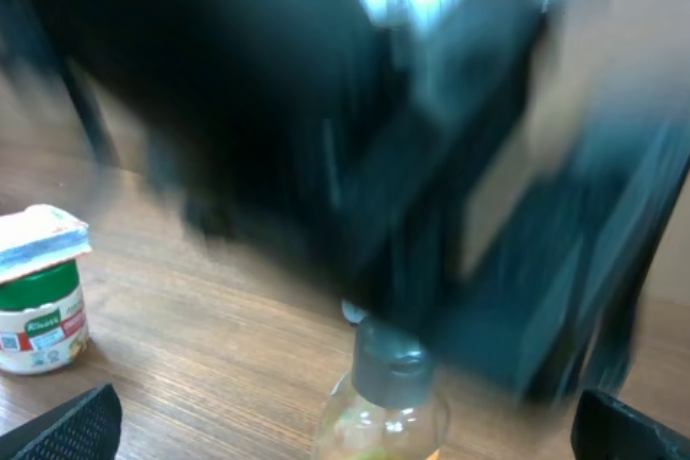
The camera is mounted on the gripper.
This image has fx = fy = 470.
Operator: What is the remaining forward travel for the fingers to reach the jar @ (31, 307), in centimeters? Digits only.
Robot: 20.4
Operator: How far away along the pointing direction is the silver cap @ (395, 365) from the gripper fingertips, in centimeters? Digits only.
Robot: 5.8
Operator: How far across, left or right, is the jar @ (31, 307) from the jaws, in centimeters? Digits only. Use signs: + is left.
Robot: +22.3
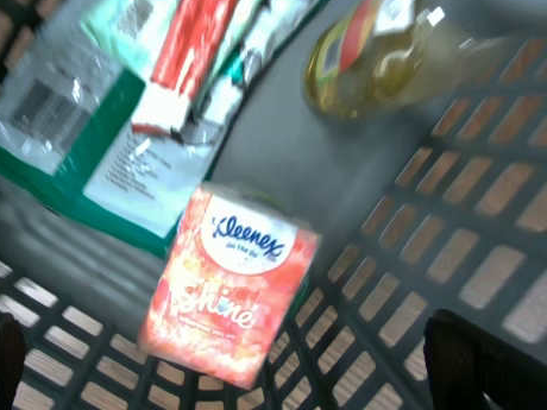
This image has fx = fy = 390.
Operator: What is the remaining forward travel for the fingers to reach the red-and-white packet @ (243, 251), in centimeters? Digits only.
Robot: 5.6
Operator: How far across, left or right, is the red-and-white packet @ (243, 251) from the jaws, in centimeters? Digits only. Use signs: + is left.
Robot: -0.8
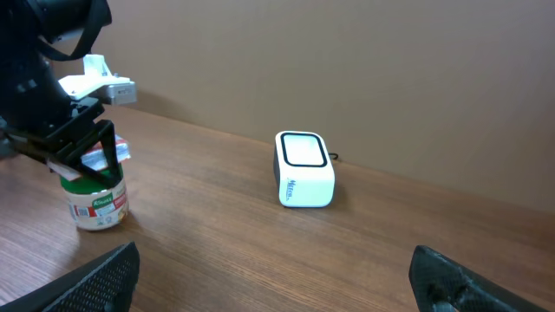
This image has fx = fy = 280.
Operator: What is the remaining forward travel for the fingers to reach the jar @ (99, 204), in centimeters? Digits only.
Robot: 20.9
Operator: How far across, left or right, is the jar @ (99, 204) from the jaws, in centimeters? Digits only. Positive means left.
Robot: +21.3
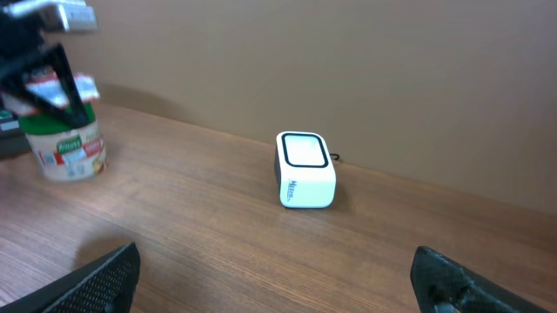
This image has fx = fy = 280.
Operator: What is the remaining forward travel for the fingers to reach the green lid @ (39, 124), in centimeters? Digits only.
Robot: 19.1
Operator: How far across, left or right, is the green lid @ (39, 124) from the jaws, in centimeters? Digits only. Count left as positive.
Robot: +23.5
